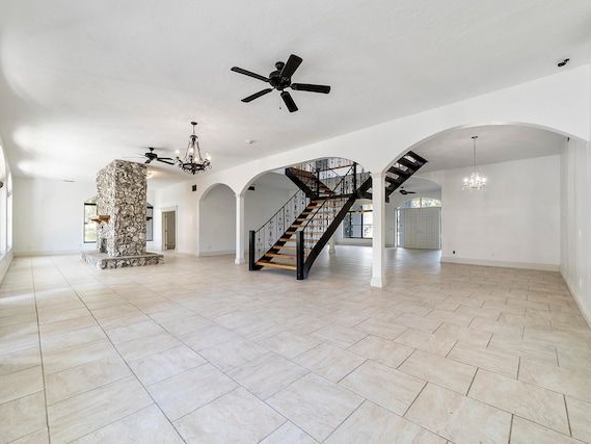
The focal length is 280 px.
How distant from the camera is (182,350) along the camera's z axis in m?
2.66

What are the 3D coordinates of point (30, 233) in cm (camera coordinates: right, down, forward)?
(-1005, 44, 1099)

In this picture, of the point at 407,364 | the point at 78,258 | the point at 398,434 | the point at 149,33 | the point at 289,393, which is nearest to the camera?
the point at 398,434

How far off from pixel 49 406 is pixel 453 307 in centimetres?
443

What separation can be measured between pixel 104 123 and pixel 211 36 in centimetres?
363

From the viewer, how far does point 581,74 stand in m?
3.20

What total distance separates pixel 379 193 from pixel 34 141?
303 inches

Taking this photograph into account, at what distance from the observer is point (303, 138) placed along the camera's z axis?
6.05 meters

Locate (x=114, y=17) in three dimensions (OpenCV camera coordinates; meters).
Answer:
(-1.62, -1.84, 2.58)

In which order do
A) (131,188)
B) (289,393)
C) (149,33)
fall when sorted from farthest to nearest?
1. (131,188)
2. (149,33)
3. (289,393)

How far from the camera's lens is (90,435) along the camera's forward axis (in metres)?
1.61

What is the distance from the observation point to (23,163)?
866cm

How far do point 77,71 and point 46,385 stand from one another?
341 centimetres

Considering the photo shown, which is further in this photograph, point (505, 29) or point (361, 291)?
point (361, 291)

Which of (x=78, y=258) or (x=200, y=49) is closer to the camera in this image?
(x=200, y=49)

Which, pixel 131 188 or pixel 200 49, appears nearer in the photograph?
pixel 200 49

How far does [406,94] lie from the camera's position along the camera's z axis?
156 inches

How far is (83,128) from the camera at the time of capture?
5.59 metres

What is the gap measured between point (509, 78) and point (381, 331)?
3.51 meters

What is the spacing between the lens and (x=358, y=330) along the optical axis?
10.3 feet

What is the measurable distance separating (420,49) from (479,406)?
3.27 m

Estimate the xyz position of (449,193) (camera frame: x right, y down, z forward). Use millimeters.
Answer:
(4934, -895, 8842)

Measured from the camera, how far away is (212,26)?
2677 mm
